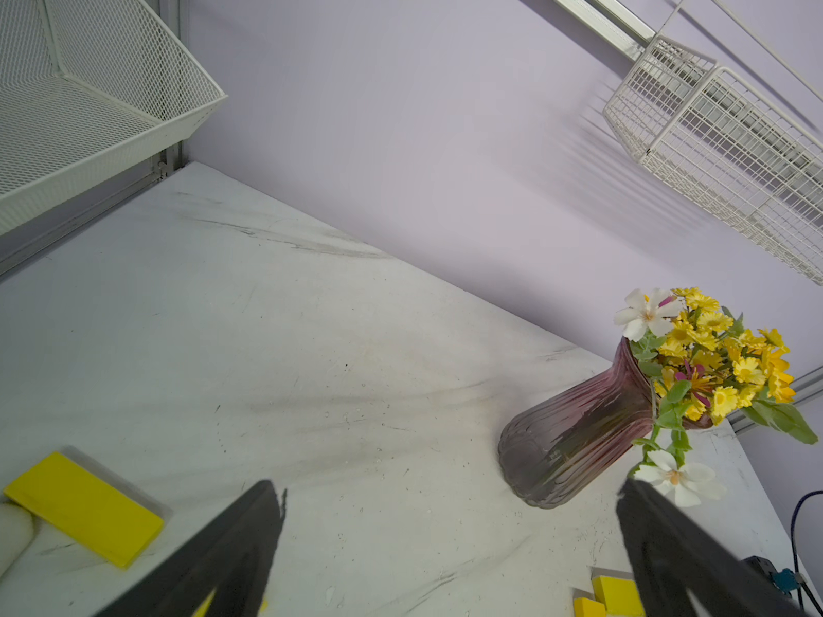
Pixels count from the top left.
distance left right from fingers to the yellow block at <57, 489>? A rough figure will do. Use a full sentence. To line the gripper up with the yellow block at <57, 489>, it needs to move 277 millimeters to the left.
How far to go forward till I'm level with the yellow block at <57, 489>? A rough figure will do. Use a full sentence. The forward distance from the fingertips along the gripper's pointing direction to the yellow block at <57, 489> is 98 millimeters.
